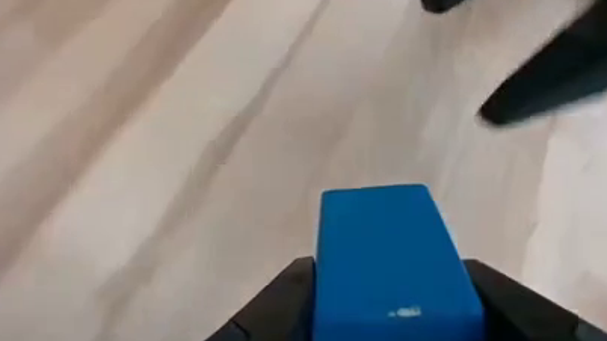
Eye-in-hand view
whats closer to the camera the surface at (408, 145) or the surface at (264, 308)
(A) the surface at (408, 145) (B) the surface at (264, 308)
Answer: (B) the surface at (264, 308)
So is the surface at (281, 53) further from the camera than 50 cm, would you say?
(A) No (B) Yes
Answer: (A) No
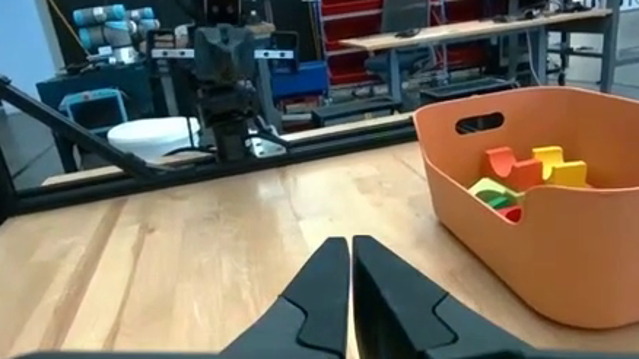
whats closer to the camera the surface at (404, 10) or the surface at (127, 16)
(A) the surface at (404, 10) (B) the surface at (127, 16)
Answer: (B) the surface at (127, 16)
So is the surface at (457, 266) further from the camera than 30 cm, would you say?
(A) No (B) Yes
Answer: (B) Yes
